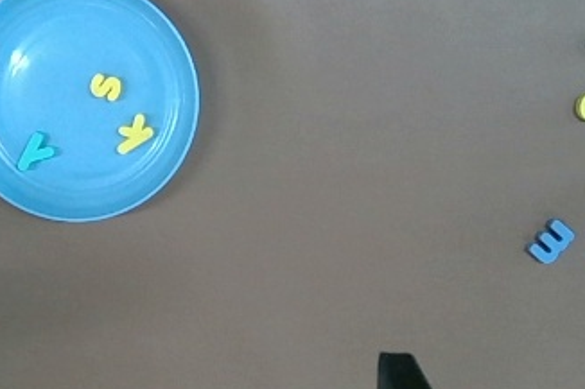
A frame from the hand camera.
| lateral gap from the fingertips to the blue plate located at (40, 138) (cm; use signs: + is right) | -13.8 |
| the blue plate located at (40, 138) forward offset from the fingertips along the gripper's axis (cm) | 40.9 |
